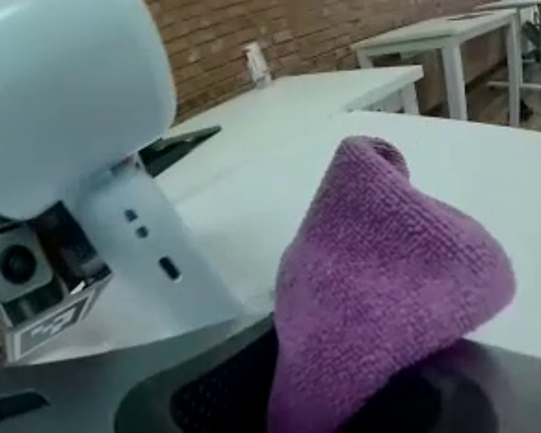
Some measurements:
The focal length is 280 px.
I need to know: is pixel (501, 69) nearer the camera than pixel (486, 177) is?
no
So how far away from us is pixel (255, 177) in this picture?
13.0 inches
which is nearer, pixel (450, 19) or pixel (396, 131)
pixel (396, 131)
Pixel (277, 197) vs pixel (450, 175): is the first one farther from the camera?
yes
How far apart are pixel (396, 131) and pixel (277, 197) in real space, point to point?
6.4 inches
